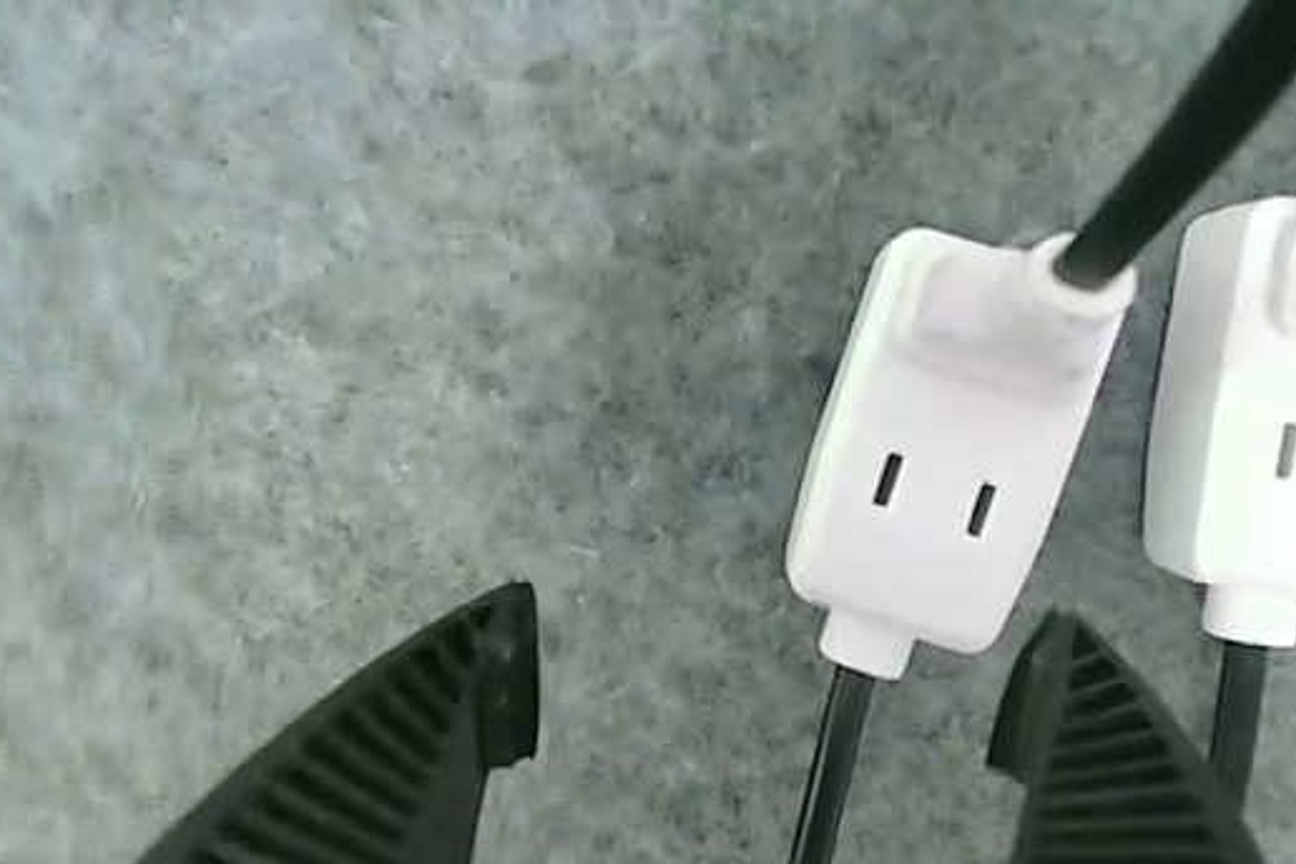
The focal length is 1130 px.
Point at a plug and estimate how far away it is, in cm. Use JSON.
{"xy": [990, 305], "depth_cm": 12.3}
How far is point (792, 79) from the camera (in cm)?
15.8
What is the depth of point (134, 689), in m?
0.165
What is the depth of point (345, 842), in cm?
9.0
